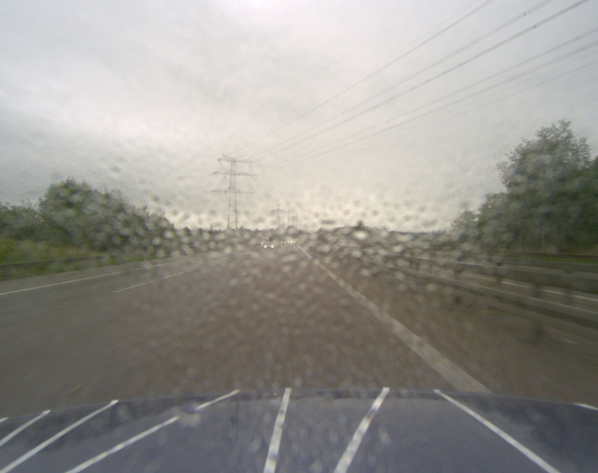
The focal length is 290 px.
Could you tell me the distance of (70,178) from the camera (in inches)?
1358

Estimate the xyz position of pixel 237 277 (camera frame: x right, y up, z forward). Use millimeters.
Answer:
(-2904, -1912, 13233)

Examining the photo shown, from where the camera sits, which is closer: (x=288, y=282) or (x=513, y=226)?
(x=288, y=282)

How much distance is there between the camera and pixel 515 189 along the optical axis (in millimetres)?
34119

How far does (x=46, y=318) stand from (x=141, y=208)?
120 ft

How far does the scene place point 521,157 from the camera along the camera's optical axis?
36196mm

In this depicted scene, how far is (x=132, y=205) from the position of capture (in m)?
36.3

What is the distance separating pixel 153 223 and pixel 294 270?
2848 centimetres

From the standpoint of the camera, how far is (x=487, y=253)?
37.4m

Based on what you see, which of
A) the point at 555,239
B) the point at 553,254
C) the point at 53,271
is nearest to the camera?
the point at 53,271

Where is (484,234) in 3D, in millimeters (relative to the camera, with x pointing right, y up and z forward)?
(24142, 249, 38884)

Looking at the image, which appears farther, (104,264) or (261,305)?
(104,264)

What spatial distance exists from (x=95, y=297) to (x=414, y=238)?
59883 mm

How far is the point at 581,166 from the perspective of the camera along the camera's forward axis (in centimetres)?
3171

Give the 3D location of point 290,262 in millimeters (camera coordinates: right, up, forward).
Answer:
(-716, -1946, 21345)

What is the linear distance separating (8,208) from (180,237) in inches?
825

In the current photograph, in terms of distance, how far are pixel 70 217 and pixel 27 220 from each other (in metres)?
3.31

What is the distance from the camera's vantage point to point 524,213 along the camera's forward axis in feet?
112

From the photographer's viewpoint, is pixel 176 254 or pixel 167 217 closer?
pixel 176 254

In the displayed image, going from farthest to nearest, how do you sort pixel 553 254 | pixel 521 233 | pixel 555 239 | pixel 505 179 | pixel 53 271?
pixel 505 179 > pixel 521 233 > pixel 555 239 > pixel 553 254 > pixel 53 271

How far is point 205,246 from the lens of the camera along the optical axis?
5107 cm

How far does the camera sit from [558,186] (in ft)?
104

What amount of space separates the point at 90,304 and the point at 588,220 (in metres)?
40.2
